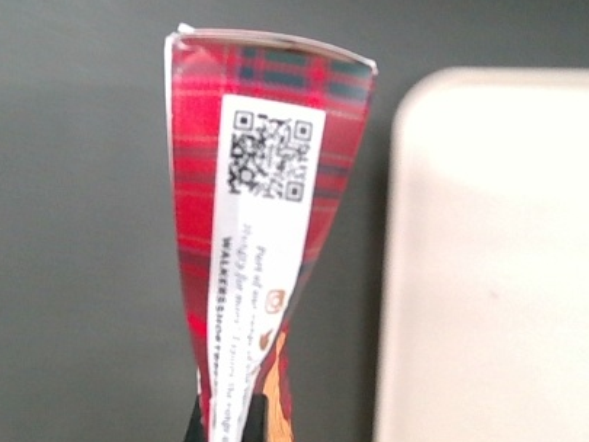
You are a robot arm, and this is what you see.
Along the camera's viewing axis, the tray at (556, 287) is 0.345 metres out.
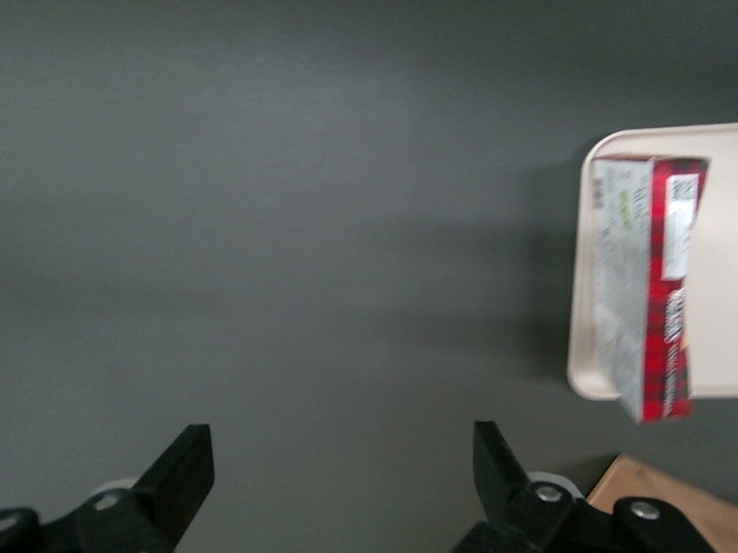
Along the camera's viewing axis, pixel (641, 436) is 0.486 metres out.
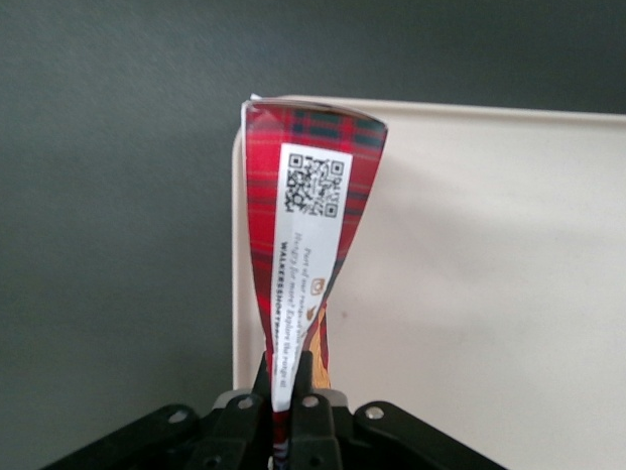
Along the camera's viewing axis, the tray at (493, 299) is 0.252 metres out.
